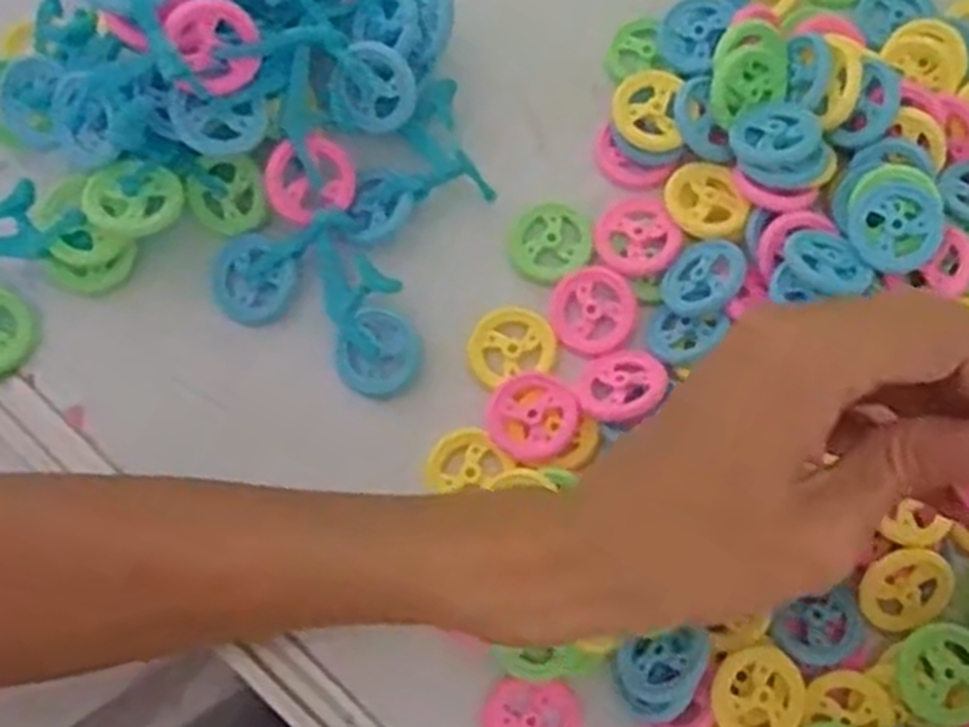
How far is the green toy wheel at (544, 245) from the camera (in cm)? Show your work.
Opposite edges: (506, 245), (592, 245)
True span ≈ 2.9 cm
Span in the image = 592 - 506 = 86 px
Focal length ≈ 1090 px
Depth = focal length × true span / span in the image = 1090 × 2.9 / 86 = 36.8 cm
